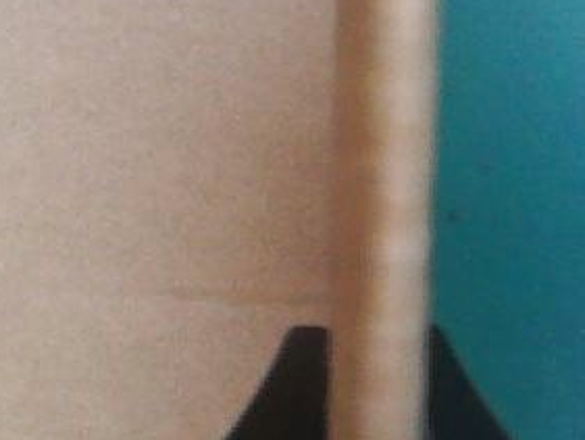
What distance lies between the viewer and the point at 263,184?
0.530ft

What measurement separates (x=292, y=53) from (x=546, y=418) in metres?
0.070

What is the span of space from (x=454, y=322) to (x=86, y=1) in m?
0.077

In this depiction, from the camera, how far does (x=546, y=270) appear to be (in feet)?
0.520

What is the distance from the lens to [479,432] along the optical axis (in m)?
0.095

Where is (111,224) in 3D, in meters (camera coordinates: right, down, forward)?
(-0.029, 0.001, 0.167)

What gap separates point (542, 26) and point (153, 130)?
6.2 centimetres

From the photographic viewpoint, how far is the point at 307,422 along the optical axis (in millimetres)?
97

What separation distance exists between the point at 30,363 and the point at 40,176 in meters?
0.032

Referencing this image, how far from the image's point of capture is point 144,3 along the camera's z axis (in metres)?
0.158

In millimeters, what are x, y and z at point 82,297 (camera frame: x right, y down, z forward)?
(-34, 12, 171)

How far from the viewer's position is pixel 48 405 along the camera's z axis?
6.95 inches

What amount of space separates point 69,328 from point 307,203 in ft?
0.147

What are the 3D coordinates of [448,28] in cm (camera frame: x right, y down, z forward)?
(2.4, -2.9, 15.4)

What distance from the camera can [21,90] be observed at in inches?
6.49

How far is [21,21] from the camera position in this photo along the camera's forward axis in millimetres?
162

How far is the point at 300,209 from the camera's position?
0.161 metres
